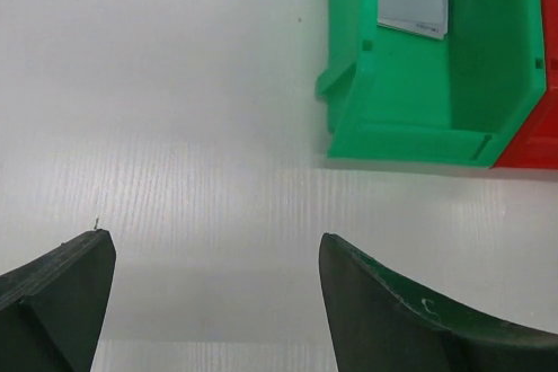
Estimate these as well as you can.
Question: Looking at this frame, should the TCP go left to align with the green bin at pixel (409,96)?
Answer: Nope

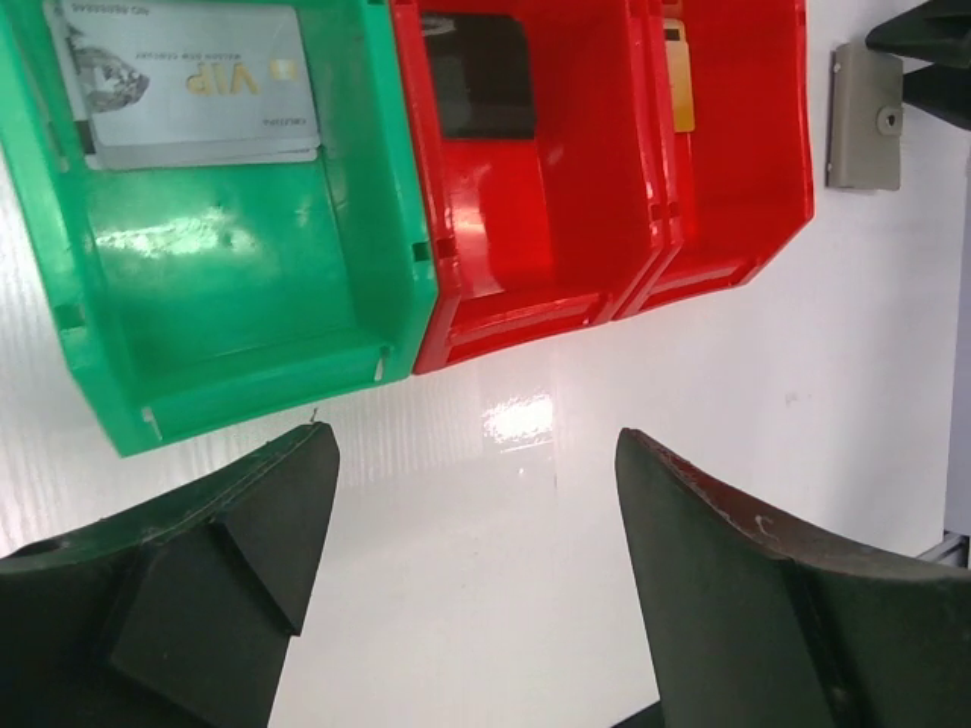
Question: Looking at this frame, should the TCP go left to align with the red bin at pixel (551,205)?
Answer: Nope

